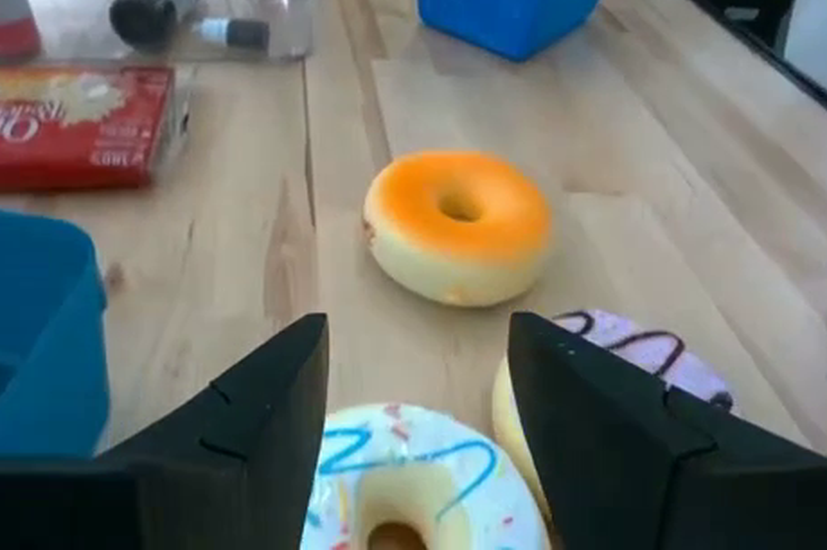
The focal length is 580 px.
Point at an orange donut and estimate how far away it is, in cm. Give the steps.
Pixel: (462, 256)
Edge pixels: (365, 229), (551, 229)
Size in pixels = 551 − 365 = 186 px
Physical size ≈ 7.8 cm
Distance from the camera = focal length × physical size / size in pixels = 580 × 7.8 / 186 = 24.3 cm
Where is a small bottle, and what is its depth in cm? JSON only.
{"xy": [155, 2], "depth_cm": 34.5}
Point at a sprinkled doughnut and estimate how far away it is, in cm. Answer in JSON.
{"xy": [649, 349], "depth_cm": 20.0}
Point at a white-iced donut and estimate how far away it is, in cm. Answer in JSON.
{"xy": [414, 471], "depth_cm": 16.3}
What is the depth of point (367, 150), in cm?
32.0
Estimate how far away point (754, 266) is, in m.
0.279
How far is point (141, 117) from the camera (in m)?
0.288
